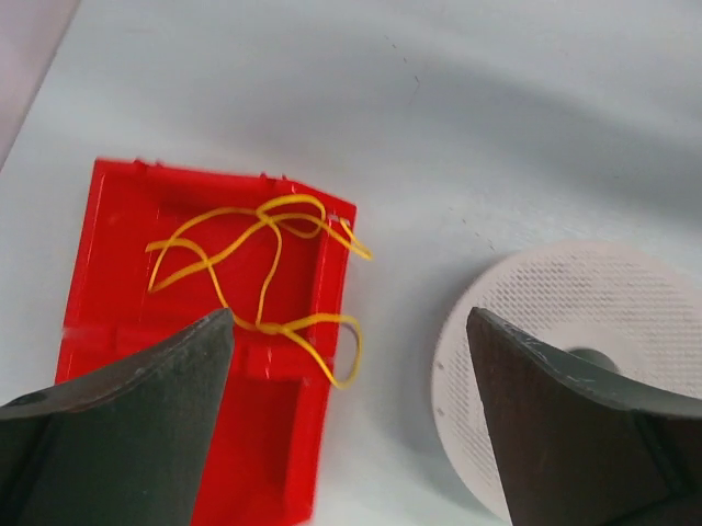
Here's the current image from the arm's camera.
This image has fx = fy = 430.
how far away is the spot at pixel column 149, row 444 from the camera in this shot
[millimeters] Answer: 90 millimeters
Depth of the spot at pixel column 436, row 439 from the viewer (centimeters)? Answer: 34.4 centimeters
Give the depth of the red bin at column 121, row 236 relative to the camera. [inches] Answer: 12.3 inches
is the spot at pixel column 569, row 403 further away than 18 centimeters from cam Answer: no
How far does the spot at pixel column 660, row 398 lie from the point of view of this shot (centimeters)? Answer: 7.4 centimeters
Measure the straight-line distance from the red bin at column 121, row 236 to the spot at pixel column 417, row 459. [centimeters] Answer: 28.6 centimeters
